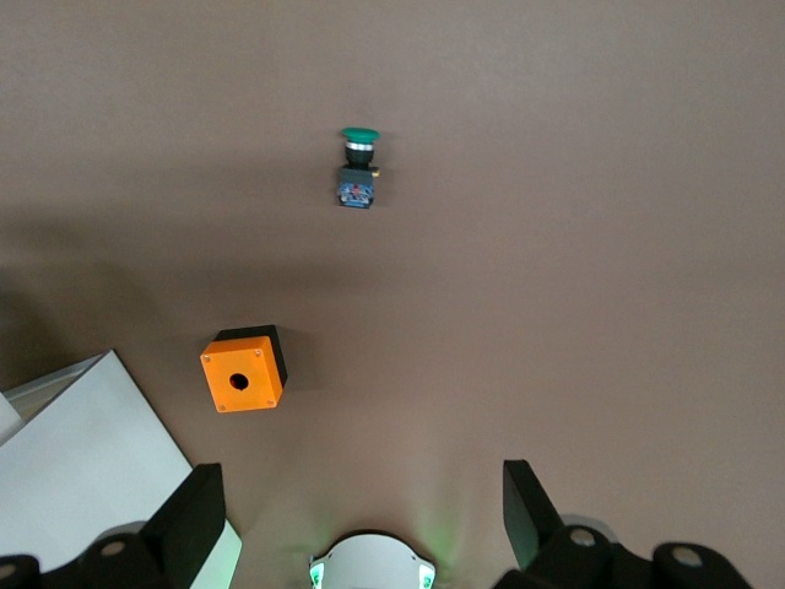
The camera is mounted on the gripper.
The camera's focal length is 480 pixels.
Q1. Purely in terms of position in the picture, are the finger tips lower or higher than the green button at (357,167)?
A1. Lower.

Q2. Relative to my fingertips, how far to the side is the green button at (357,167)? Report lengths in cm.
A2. Left 2.5 centimeters.

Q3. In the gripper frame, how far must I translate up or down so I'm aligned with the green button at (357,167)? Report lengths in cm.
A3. Up 15.4 centimeters.

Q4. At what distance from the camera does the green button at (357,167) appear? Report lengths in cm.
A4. 49.0 centimeters.

